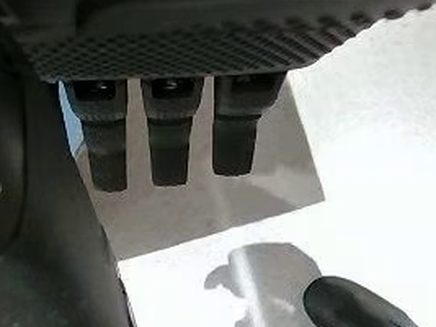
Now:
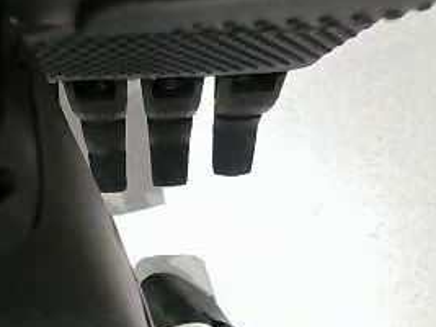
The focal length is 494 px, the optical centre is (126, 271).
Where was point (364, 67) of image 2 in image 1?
out of view
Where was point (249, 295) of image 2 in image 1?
[418, 283]
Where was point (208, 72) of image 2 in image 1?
on the gripper
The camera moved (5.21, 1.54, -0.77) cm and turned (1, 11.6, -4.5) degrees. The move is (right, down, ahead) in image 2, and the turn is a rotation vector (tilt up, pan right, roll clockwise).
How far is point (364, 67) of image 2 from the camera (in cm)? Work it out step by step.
Same point in image 1: out of view, so can't triangulate
Estimated depth ≈ 61.0 cm
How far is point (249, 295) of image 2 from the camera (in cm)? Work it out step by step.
Same point in image 1: (418, 283)
Lens distortion: small
With the camera's turn undone = (418, 283) rotated by (-1, -11.6, 4.5) degrees = (294, 307)
Parallax in x = 294 - 249 = 45 px
Pixels from centre = 294 - 126 = 168 px
Depth = (focal length * move right - pixels from centre * move ahead) / parallax = (494 * 5.21 - 168 * (-0.77)) / 45 = (2573.74 - (-129.36)) / 45 = 2703.1 / 45 = 60.1 cm
